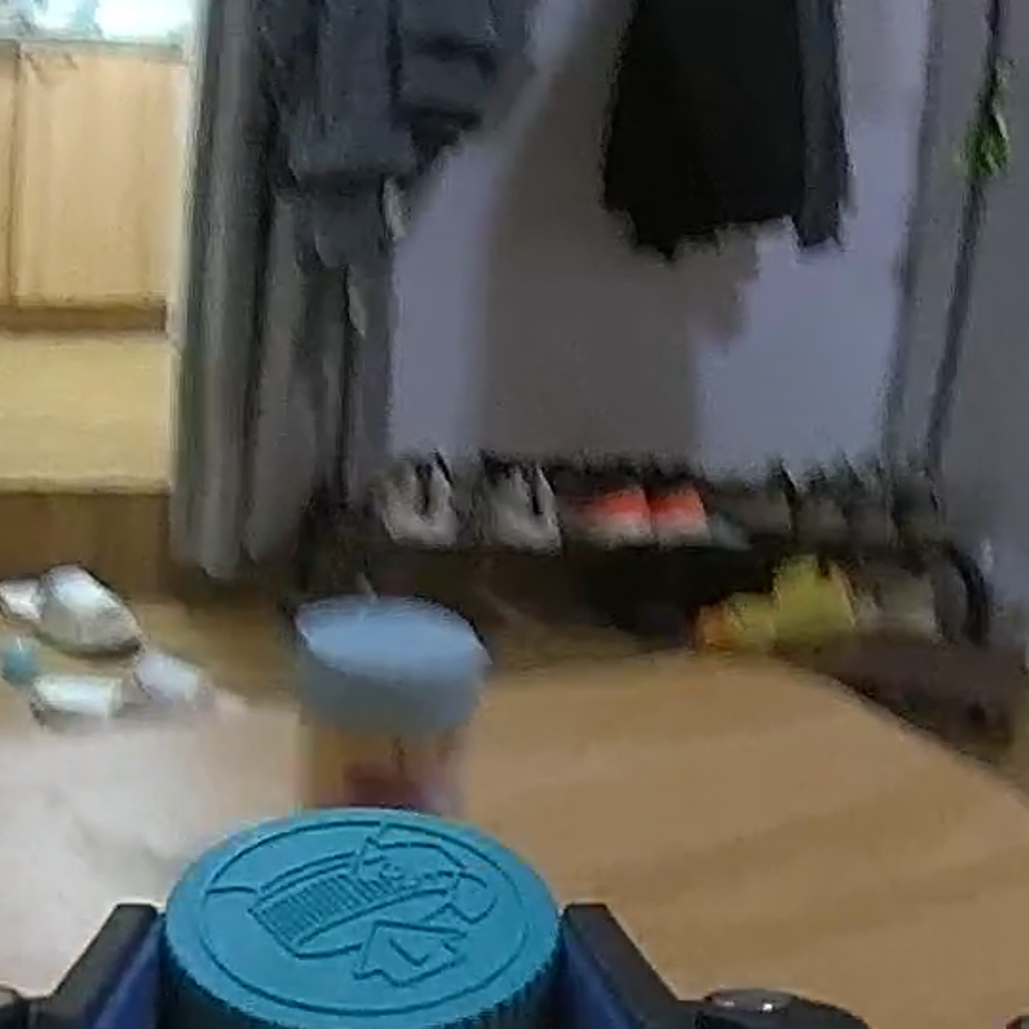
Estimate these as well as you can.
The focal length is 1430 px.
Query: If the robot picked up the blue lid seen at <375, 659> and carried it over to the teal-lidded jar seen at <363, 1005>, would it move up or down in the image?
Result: down
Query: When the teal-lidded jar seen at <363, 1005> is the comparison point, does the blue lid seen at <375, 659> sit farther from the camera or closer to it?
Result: farther
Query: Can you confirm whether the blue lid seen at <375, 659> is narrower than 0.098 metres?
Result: yep
